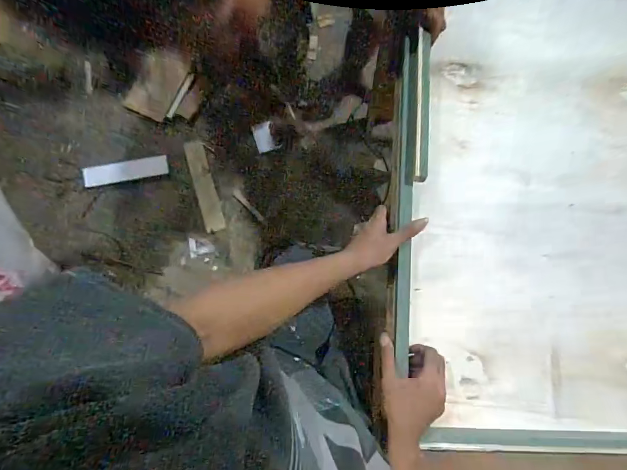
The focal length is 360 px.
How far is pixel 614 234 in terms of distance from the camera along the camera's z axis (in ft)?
1.858

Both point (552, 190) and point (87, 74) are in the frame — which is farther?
point (87, 74)

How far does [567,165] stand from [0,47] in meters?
1.846

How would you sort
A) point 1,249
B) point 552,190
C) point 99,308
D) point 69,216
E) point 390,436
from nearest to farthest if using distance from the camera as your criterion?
point 99,308
point 390,436
point 552,190
point 1,249
point 69,216

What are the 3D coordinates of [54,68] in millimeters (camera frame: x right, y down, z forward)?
(-950, -618, 1447)

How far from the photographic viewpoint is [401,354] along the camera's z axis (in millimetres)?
497

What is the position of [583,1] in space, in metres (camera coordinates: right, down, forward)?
(0.781, -0.675, 0.960)

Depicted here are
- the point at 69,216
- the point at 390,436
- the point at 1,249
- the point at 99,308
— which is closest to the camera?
the point at 99,308

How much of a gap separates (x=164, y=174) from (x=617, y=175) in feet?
4.778

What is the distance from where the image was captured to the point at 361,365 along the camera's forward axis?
1.541 feet

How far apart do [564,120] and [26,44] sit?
1778mm

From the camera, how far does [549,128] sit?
1.857 ft

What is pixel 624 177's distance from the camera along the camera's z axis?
550 mm

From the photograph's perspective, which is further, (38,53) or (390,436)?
(38,53)

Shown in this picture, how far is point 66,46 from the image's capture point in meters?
1.438

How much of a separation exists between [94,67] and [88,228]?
61.0 cm

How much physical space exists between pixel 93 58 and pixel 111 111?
0.196 metres

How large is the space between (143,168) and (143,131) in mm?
139

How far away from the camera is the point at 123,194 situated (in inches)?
58.54

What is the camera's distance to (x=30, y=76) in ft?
4.697

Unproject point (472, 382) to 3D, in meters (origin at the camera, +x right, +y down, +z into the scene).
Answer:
(0.242, 0.222, 0.519)

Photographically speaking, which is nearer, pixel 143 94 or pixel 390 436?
pixel 390 436

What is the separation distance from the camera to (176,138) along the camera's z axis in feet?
4.819
